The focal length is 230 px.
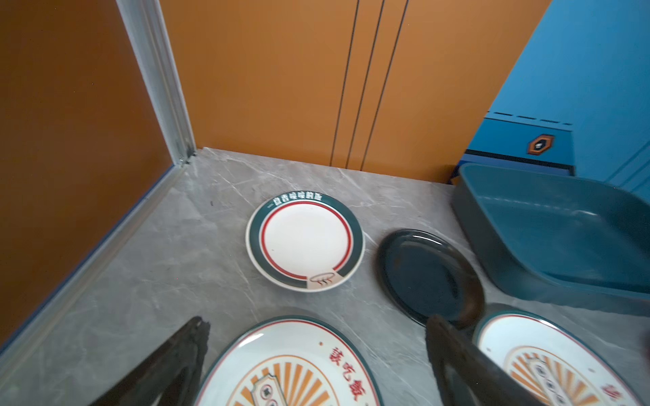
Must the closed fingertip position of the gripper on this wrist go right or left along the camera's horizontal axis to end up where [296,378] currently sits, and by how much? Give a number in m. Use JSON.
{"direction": "left", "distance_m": 0.020}

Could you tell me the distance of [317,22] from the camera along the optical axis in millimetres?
371

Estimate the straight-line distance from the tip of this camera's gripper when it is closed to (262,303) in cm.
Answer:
22.0

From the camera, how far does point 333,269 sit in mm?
326

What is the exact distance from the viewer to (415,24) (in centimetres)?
36.1

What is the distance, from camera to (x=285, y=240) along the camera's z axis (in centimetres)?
35.5

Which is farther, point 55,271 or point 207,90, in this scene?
point 207,90

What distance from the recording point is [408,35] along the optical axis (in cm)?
37.1

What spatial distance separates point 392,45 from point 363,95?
0.284 feet

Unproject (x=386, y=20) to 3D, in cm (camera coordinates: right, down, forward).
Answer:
(11.1, -26.6, 36.1)

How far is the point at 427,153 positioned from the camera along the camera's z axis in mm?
495

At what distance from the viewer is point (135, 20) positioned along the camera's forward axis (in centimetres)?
35.9

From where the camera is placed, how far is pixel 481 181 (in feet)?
1.517

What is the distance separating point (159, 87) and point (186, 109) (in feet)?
0.197

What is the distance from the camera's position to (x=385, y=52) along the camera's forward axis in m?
0.389

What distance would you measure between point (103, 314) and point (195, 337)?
0.278 m

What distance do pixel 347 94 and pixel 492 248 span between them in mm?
342

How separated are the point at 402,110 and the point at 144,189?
0.501 meters

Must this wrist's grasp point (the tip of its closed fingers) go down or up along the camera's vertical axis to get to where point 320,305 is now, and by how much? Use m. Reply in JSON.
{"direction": "down", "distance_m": 0.079}

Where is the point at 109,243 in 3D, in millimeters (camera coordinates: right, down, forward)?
(-295, 59, 324)

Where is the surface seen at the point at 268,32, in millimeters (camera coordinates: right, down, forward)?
(-82, -264, 386)

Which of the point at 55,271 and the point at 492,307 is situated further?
the point at 492,307

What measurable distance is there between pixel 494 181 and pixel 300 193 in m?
0.394

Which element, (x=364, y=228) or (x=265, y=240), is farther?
(x=364, y=228)

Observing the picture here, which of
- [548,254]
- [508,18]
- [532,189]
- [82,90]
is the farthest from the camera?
[532,189]

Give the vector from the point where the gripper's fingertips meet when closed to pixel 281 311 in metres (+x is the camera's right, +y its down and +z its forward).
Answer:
(-0.044, 0.081, 0.192)

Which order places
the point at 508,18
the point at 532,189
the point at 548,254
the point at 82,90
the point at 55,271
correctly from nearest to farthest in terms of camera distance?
1. the point at 55,271
2. the point at 82,90
3. the point at 508,18
4. the point at 548,254
5. the point at 532,189
